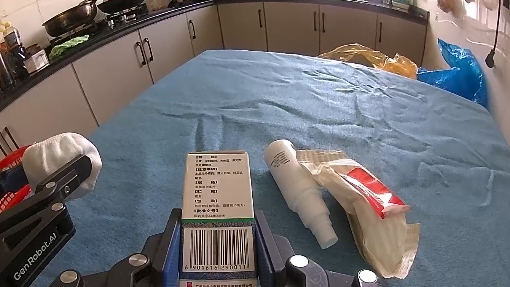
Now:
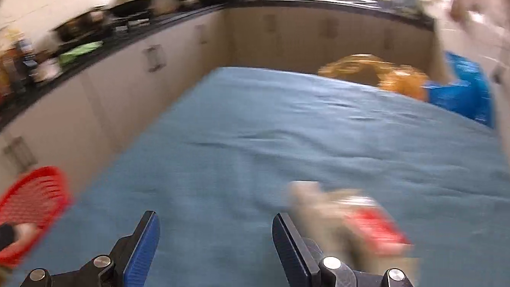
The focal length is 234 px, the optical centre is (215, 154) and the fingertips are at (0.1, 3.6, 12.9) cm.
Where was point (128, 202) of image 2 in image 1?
[98, 172]
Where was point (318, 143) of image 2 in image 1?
[303, 112]
